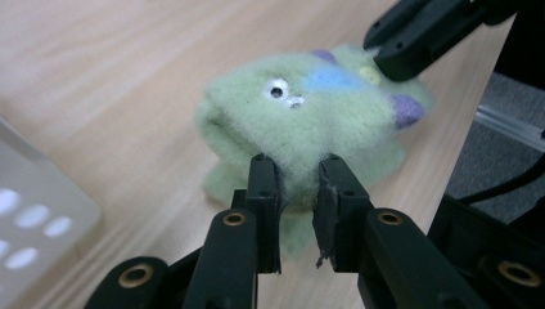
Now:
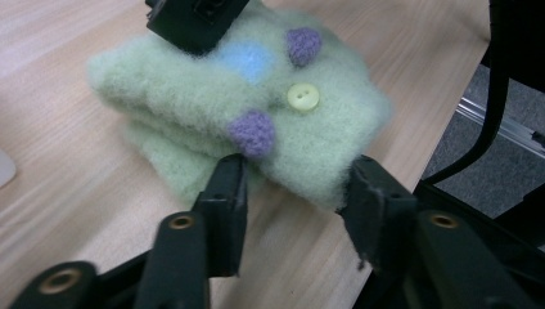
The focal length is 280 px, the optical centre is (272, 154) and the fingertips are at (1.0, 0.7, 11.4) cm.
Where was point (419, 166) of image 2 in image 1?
[444, 179]
